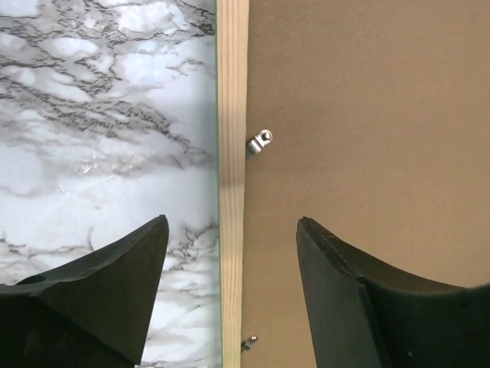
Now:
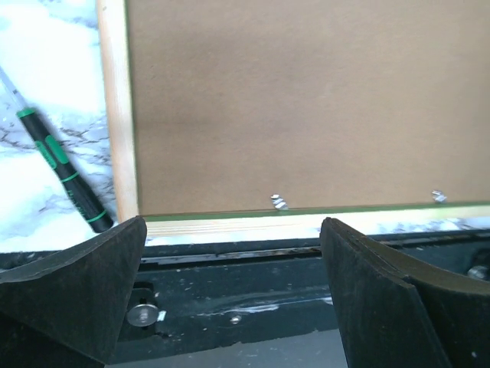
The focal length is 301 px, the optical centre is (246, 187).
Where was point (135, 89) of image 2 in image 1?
hidden
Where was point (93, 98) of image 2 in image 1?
hidden
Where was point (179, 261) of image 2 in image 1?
out of view
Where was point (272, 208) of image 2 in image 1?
out of view
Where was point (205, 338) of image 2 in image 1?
out of view
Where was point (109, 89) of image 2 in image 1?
hidden
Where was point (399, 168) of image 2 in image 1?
hidden
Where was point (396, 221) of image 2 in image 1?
out of view
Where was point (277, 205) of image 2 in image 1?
out of view
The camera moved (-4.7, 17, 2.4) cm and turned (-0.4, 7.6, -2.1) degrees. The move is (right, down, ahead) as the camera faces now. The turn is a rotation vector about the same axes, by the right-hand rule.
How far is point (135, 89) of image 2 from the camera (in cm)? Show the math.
In image 1: hidden, so can't triangulate
Depth ≈ 20.5 cm
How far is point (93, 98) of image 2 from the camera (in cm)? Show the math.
In image 1: hidden, so can't triangulate
Depth ≈ 20.1 cm
